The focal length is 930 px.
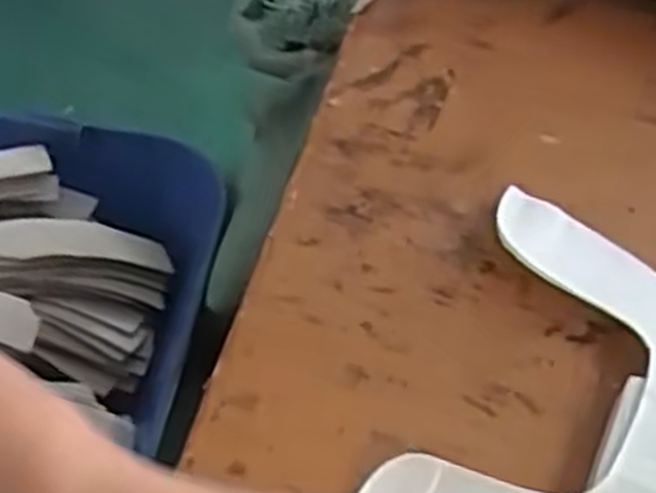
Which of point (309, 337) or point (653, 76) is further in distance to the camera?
point (653, 76)

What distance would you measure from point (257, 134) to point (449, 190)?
863 millimetres

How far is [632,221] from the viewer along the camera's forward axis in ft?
1.462

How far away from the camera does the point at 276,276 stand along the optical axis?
1.359 feet

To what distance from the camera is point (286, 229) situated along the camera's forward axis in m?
0.432

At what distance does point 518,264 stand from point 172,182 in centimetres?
83.7

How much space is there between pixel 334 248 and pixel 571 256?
0.336ft

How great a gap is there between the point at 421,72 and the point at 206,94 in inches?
34.41

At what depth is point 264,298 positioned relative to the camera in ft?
1.338

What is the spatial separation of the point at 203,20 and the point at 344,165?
0.956 m

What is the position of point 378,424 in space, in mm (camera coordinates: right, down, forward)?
(20, 72, 373)

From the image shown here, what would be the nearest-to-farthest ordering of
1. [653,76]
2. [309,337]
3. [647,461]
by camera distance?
1. [647,461]
2. [309,337]
3. [653,76]

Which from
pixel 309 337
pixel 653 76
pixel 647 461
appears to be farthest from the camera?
pixel 653 76

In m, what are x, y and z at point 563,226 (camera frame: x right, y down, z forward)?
(0.106, -0.008, 0.434)

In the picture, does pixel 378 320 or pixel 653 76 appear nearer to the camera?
pixel 378 320

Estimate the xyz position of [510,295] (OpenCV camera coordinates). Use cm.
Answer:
(7.9, 2.2, 41.4)

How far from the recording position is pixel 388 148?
0.466 metres

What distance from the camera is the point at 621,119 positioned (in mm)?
479

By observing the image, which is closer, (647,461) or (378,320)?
(647,461)

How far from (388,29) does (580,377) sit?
0.226 metres

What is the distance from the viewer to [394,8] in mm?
532

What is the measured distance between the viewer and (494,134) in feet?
1.539

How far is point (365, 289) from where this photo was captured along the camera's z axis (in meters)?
0.414
